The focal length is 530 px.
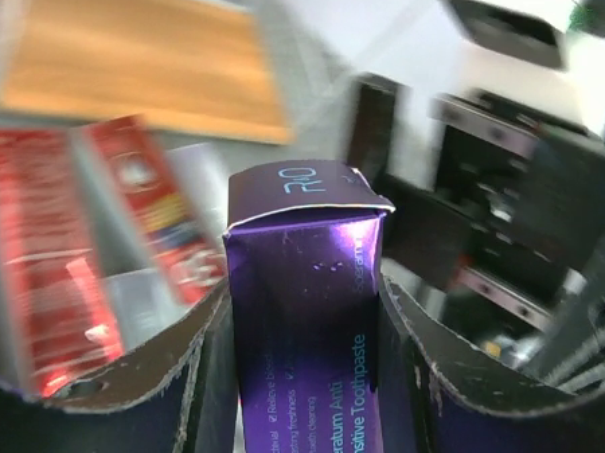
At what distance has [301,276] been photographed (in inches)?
4.88

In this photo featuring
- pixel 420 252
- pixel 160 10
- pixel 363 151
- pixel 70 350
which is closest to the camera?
pixel 363 151

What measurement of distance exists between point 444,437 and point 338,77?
2.337 feet

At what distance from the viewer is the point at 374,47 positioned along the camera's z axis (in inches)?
29.60

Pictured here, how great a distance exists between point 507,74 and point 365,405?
0.451 ft

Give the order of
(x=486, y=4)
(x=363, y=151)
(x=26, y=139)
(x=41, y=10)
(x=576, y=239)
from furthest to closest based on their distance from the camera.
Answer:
1. (x=41, y=10)
2. (x=26, y=139)
3. (x=363, y=151)
4. (x=576, y=239)
5. (x=486, y=4)

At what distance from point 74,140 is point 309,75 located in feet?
1.21

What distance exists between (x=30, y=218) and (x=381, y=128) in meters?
0.26

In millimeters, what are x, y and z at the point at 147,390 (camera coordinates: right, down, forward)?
(-21, 22, 72)

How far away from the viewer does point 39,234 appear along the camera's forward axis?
357mm

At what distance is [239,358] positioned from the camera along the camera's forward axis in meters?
0.12

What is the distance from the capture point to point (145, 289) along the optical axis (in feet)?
1.25

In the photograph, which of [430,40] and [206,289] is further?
[430,40]

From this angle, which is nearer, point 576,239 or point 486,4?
point 486,4

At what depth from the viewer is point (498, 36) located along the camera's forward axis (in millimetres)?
184

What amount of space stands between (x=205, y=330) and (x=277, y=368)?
36 millimetres

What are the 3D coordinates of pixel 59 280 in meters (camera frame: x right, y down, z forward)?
(-0.161, 0.036, 0.352)

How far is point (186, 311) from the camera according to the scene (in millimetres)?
401

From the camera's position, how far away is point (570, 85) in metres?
0.18

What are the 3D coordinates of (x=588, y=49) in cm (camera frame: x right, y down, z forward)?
(9.4, -5.8, 16.8)

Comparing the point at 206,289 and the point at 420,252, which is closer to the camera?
the point at 420,252

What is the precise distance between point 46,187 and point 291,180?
11.69 inches

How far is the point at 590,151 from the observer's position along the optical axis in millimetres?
177
